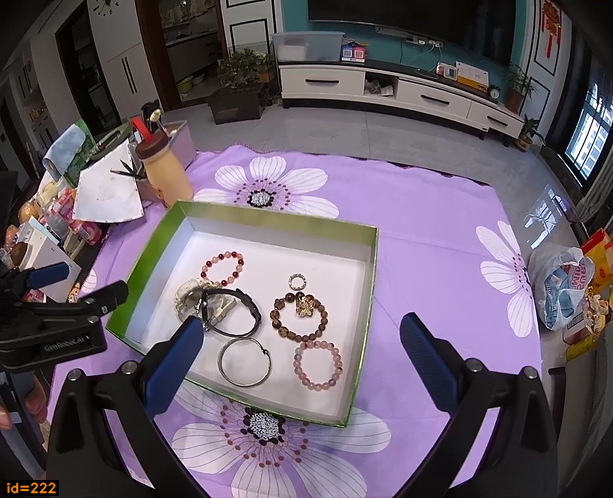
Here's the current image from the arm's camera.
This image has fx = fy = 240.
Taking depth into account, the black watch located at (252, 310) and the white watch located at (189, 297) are 8.0 centimetres apart.
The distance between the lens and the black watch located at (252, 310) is 26.6 centimetres.
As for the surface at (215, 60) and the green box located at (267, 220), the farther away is the surface at (215, 60).
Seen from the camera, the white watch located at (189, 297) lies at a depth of 25.8 centimetres.
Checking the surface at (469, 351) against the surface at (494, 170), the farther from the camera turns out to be the surface at (494, 170).
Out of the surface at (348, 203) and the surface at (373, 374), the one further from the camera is the surface at (348, 203).
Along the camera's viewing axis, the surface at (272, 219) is 28.2 centimetres out.
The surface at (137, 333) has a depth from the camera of 24.6 centimetres.
